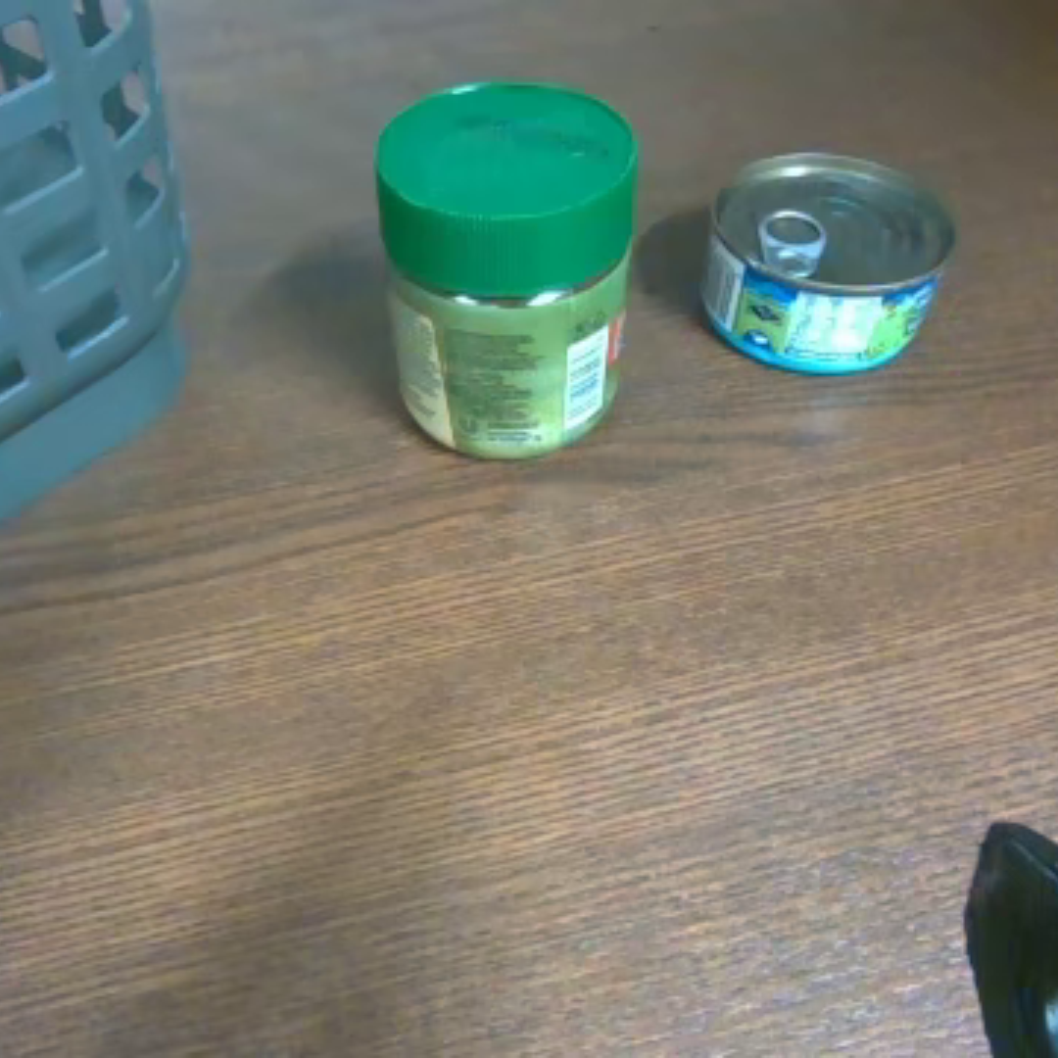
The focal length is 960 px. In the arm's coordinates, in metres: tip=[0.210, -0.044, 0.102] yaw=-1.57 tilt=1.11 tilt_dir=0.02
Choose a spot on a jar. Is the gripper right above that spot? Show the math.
Jar: at (498, 271)
Going straight down, the gripper lands: below the picture
Gap right in the picture ≈ 0.001 m
Gap up in the picture ≈ 0.160 m
Picture right, in the arm's axes = (cos(yaw), sin(yaw)) = (cos(-1.57), sin(-1.57)) = (0.001, -1.000)
Picture up, in the arm's axes = (-sin(yaw), cos(yaw)) = (1.000, 0.001)
Move = gap right · picture right + gap up · picture up = 0.001 · (0.001, -1.000) + 0.160 · (1.000, 0.001) = (0.160, -0.001) m
New position = tip + move = (0.210, -0.044) + (0.160, -0.001) = (0.370, -0.045) m
Length of the move = √(0.160² + (-0.001)²) = 0.160 m
Lined up (within 0.02 m)? 0.160 ≥ 0.02, so no
